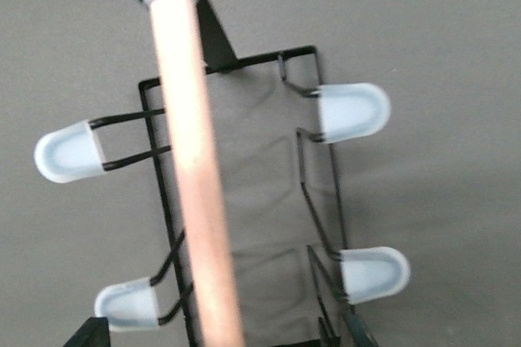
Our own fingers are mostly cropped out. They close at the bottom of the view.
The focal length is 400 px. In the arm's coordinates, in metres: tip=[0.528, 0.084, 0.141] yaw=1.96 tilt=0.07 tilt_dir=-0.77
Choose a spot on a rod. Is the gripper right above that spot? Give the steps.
Rod: pixel (174, 22)
Going straight down, the gripper lands at: (226, 341)
Error right in the picture ≈ -0.007 m
Error up in the picture ≈ 0.116 m
Picture right, in the arm's axes = (cos(yaw), sin(yaw)) = (cos(1.96), sin(1.96)) = (-0.379, 0.925)
Picture up, in the arm's axes = (-sin(yaw), cos(yaw)) = (-0.925, -0.379)
Move = error right · picture right + error up · picture up = -0.007 · (-0.379, 0.925) + 0.116 · (-0.925, -0.379) = (-0.105, -0.050) m
New position = tip + move = (0.528, 0.084) + (-0.105, -0.050) = (0.423, 0.034) m
Distance to move = √((-0.105)² + (-0.050)²) = 0.116 m
Lined up (within 0.02 m)? 0.116 ≥ 0.02, so no
